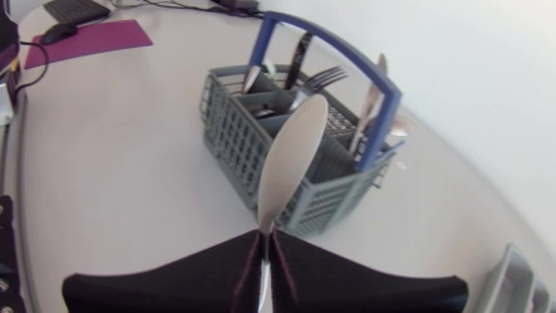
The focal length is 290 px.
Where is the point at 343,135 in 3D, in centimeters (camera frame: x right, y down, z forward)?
(8.0, -2.6, 34.3)

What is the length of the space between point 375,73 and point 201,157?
26.9 centimetres

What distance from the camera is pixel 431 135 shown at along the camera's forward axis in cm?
68.7

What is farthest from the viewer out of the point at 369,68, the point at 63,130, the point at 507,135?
the point at 507,135

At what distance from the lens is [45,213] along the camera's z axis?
258mm

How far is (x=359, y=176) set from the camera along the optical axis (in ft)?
0.935

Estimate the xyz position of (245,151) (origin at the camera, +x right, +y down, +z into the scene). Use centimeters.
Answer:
(-3.6, -0.6, 31.4)

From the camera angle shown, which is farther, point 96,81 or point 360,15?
point 360,15

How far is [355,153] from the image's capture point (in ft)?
1.152

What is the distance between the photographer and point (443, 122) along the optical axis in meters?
0.689

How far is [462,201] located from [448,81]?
1.095ft

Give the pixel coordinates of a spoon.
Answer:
(288, 156)

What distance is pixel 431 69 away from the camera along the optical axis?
677mm

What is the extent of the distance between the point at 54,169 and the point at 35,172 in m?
0.032

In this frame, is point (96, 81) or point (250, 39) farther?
point (250, 39)

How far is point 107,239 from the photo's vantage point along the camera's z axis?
268 mm

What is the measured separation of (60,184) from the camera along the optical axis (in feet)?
0.964

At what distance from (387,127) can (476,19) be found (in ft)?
1.909
